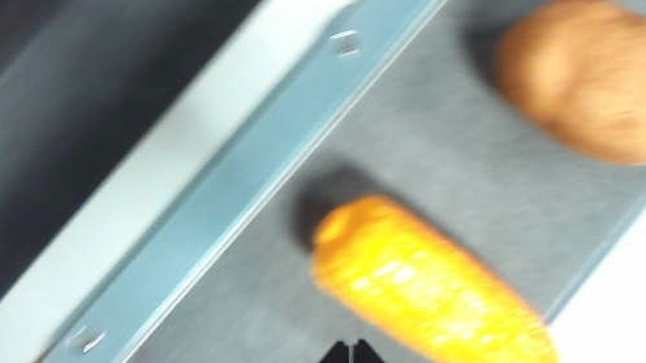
If every pixel's x is replaced by image width minus x, does the sweet potato then sit to the left or right of the corn cob? Left
Which of the sweet potato or the corn cob sits with a smaller gap to the image's upper border? The sweet potato
Reading across the image the way English is read, which one comes earlier, the sweet potato or the corn cob? The corn cob
